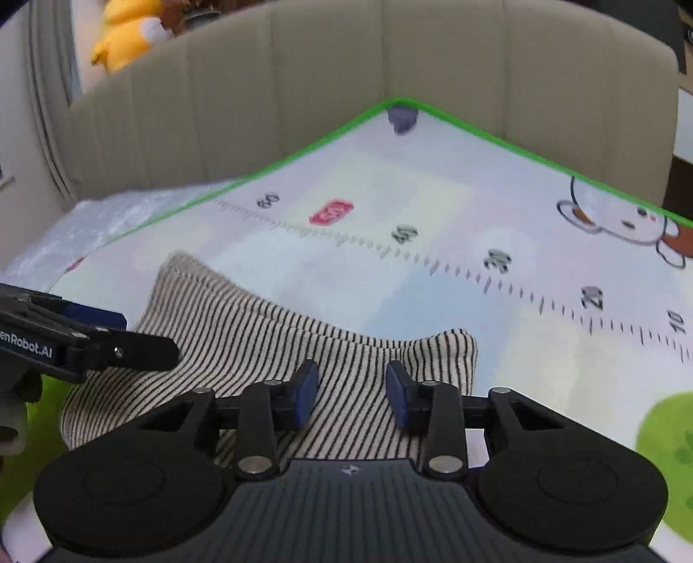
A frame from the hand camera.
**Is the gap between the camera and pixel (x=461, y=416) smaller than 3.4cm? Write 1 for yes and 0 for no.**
0

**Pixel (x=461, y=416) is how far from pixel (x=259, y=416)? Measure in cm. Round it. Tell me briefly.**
Straight-line distance, pixel (x=259, y=416) to pixel (x=461, y=416): 5cm.

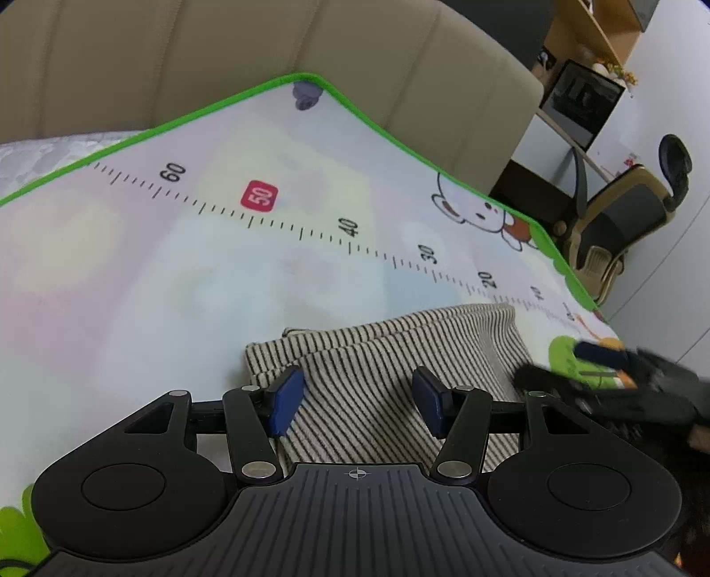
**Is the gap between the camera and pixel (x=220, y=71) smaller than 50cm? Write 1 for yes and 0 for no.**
1

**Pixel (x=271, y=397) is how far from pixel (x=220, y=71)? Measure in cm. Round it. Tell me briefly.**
Straight-line distance, pixel (x=220, y=71) to pixel (x=271, y=397): 44cm.

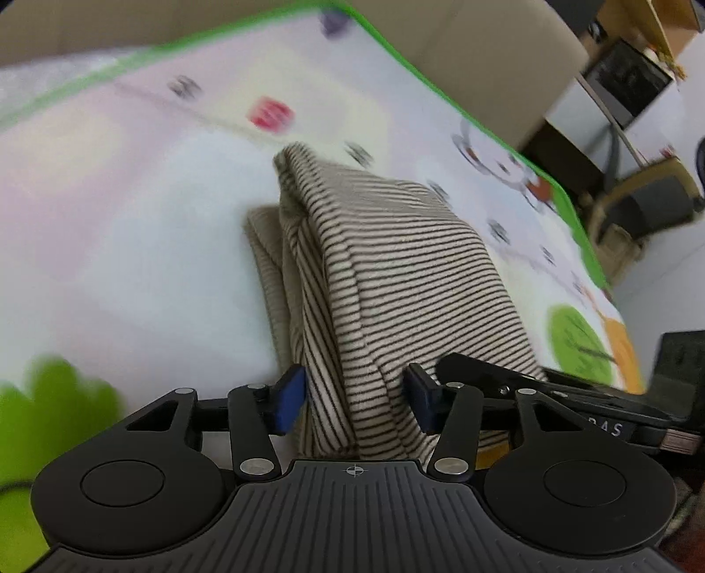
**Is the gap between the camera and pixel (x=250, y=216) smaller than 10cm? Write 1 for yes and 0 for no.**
0

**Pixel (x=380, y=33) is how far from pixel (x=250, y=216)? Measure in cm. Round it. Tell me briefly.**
Straight-line distance, pixel (x=250, y=216) to pixel (x=380, y=33): 38cm.

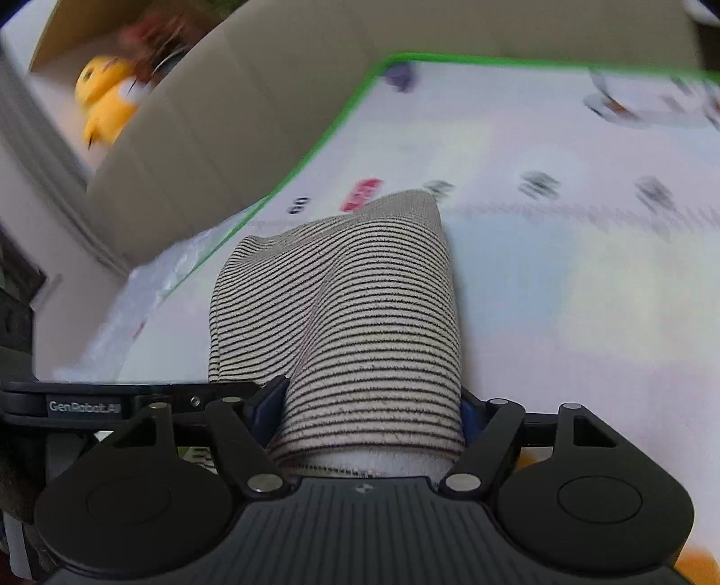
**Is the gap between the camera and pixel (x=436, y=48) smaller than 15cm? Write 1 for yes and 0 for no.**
0

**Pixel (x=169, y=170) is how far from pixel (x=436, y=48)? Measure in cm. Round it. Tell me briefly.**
Straight-line distance, pixel (x=436, y=48) to pixel (x=169, y=170): 56cm.

